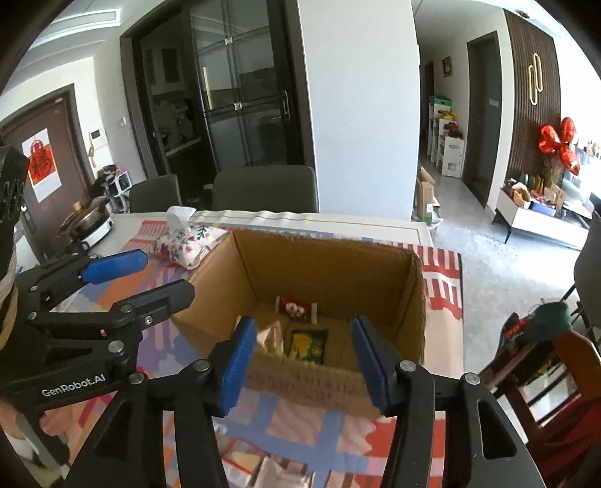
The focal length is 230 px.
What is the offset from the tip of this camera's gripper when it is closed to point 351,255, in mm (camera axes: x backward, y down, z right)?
(-129, -40, 52)

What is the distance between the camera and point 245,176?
2.291 feet

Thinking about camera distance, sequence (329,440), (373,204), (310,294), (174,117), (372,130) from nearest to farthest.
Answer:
(329,440) < (310,294) < (372,130) < (373,204) < (174,117)

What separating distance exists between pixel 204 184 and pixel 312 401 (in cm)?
270.6

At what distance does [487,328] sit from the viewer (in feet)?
3.227

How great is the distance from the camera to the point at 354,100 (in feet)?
3.256

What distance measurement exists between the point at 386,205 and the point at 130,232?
135.6cm

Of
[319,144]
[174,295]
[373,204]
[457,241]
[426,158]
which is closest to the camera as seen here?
[174,295]

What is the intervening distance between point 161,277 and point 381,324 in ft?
1.575

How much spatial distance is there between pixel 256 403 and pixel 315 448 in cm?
9.7

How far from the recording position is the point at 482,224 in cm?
176.7

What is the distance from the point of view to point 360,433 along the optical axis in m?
0.211

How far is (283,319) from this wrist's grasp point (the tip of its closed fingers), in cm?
22.7

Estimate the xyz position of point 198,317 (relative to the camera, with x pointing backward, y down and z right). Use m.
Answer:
(-0.243, 0.069, -0.121)

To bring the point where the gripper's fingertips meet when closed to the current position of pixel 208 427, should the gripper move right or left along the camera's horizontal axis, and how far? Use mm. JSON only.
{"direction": "left", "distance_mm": 28}

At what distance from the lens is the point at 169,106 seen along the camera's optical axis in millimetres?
2061

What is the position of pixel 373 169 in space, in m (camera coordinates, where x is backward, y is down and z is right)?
(-1.222, -0.514, 0.404)

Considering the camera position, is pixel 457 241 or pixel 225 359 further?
pixel 457 241

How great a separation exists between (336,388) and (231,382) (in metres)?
0.115

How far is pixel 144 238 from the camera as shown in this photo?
642mm

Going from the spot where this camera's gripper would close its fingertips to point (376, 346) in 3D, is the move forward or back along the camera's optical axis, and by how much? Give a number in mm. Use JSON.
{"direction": "back", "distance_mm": 39}

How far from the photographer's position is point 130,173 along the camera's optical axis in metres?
1.679

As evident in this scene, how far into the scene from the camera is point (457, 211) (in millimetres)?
1999

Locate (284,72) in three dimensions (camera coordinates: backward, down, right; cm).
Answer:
(-102.9, -108.6, -11.5)

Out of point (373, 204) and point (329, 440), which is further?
point (373, 204)

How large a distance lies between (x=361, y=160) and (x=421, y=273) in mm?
1178

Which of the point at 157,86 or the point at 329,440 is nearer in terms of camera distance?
the point at 329,440
